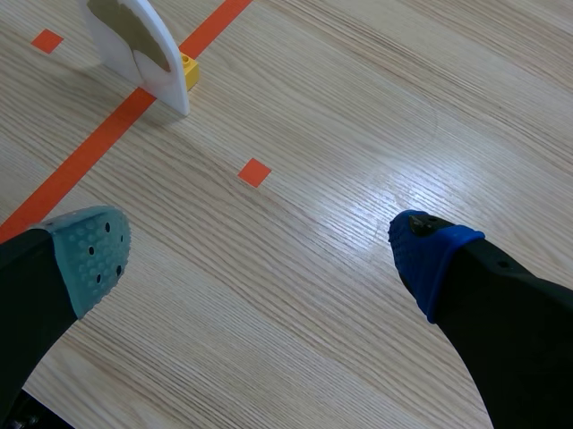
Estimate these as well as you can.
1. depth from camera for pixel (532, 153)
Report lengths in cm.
33.6 cm
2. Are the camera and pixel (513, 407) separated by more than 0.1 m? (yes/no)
No
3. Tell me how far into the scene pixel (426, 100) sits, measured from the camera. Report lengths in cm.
33.7 cm
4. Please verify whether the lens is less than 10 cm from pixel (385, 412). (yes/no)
No
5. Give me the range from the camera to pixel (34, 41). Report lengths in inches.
11.8 in
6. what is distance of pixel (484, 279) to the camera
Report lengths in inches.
3.1 in
